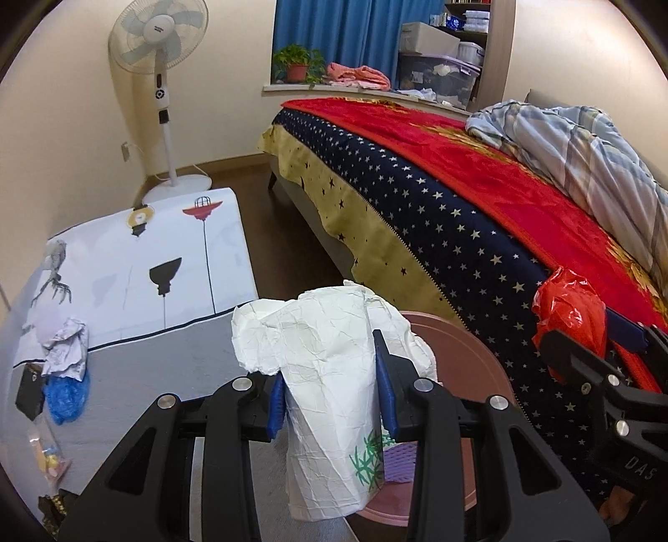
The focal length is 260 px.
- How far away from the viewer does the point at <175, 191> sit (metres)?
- 1.048 m
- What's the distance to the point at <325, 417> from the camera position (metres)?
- 0.076 m
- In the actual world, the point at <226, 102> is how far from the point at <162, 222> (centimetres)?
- 113.7 cm
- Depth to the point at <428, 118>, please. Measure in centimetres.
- 82.5 cm
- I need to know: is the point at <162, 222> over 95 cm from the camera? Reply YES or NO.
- NO
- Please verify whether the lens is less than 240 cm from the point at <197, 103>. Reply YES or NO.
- YES
